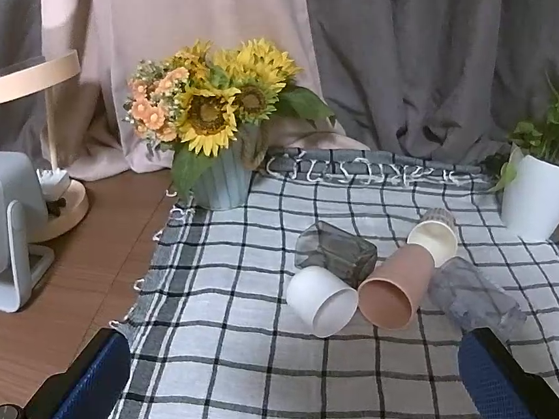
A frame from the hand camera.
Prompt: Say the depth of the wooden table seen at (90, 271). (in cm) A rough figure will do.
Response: 54 centimetres.

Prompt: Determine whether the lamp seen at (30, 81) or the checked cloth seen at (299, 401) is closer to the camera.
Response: The checked cloth.

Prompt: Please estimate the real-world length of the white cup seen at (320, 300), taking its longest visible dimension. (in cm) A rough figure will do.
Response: 9 centimetres.

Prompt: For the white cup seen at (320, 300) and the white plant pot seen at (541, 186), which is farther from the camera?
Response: The white plant pot.

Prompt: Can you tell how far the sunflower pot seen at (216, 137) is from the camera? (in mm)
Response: 516 millimetres.

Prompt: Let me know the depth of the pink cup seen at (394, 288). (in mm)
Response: 457 millimetres.

